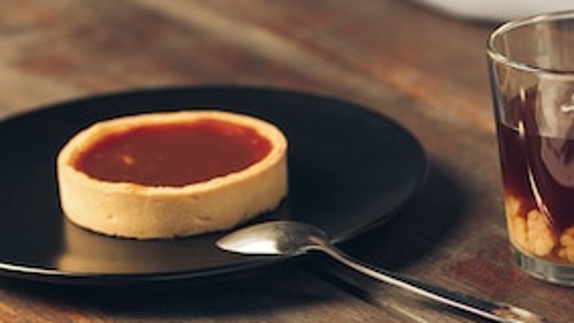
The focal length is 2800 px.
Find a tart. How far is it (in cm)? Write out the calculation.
Pixel: (173, 173)
Opposite edges: (59, 183), (287, 163)
Span in the image = √((287 - 59)² + (183 - 163)²) = 229 px
Real span ≈ 8.9 cm
Depth = focal length × real span / span in the image = 2800 × 8.9 / 229 = 108.8 cm
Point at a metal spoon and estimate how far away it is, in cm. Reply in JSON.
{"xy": [319, 240], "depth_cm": 103.9}
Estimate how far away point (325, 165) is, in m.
1.136
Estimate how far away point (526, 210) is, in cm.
103.8
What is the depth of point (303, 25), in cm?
138.0
